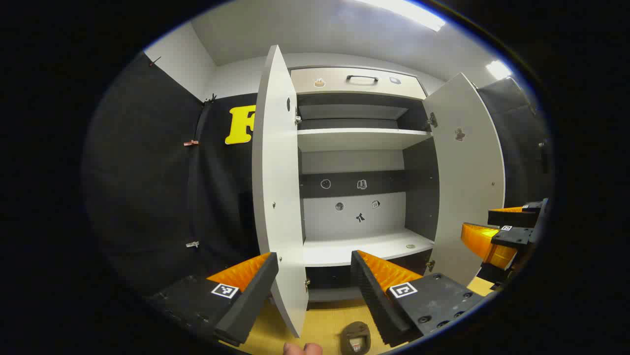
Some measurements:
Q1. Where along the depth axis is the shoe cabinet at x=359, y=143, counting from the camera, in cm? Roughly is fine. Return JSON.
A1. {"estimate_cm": 61}

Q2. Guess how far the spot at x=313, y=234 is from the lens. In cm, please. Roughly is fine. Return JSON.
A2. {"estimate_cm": 73}

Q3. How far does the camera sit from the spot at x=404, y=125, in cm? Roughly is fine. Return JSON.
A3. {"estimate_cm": 66}

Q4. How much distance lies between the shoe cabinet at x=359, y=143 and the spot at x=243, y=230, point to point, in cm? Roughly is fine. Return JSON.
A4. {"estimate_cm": 89}

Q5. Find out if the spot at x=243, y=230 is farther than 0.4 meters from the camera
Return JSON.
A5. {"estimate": true}

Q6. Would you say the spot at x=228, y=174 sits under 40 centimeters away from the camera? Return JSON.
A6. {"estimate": false}

